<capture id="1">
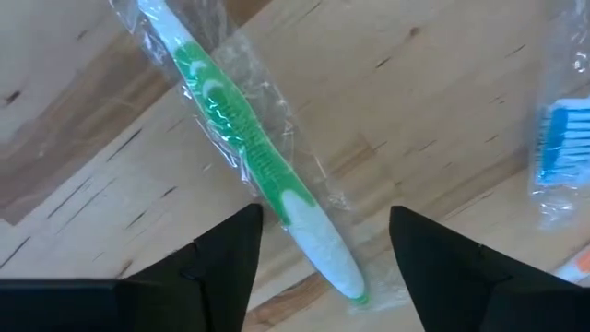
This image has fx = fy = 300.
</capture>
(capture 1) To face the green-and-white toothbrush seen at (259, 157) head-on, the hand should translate 0.8 inches to the left and 1.2 inches up.
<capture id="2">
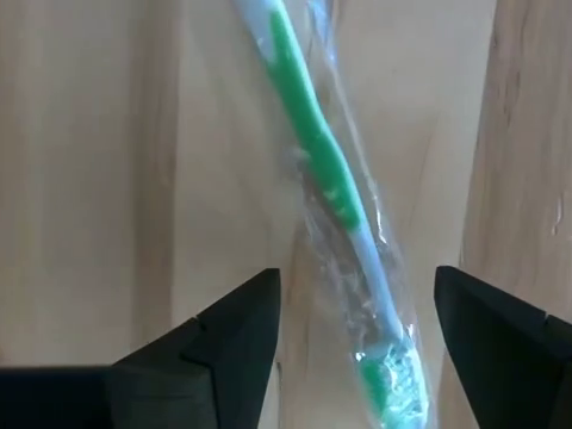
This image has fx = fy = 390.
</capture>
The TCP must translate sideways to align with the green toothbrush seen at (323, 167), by 0.5 inches to the left.
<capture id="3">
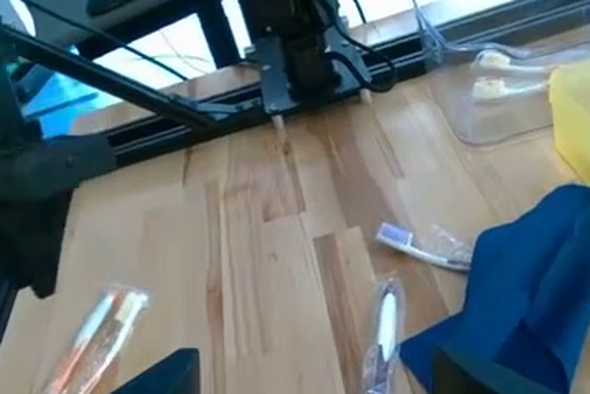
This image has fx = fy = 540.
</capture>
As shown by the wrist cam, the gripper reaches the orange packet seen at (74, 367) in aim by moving down.
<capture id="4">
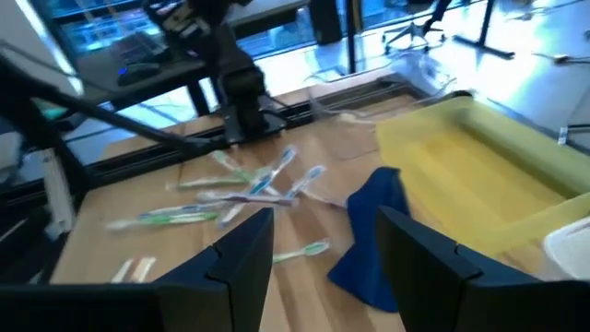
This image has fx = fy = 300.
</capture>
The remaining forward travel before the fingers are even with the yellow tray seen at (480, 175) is 13.0 inches.
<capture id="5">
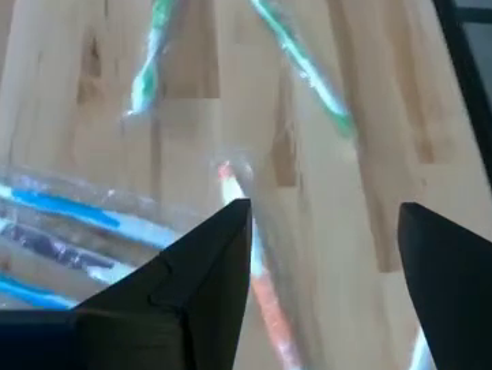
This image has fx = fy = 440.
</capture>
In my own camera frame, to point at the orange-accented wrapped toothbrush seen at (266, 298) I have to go down.
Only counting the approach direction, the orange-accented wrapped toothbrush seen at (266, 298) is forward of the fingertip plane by 4.2 inches.
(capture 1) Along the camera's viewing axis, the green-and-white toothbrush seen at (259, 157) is 3.1 inches out.
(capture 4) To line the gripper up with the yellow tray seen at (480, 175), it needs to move 10.5 inches to the right.
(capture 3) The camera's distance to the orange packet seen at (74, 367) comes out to 18.4 inches.
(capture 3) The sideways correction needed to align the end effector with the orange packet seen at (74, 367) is 7.3 inches to the left.
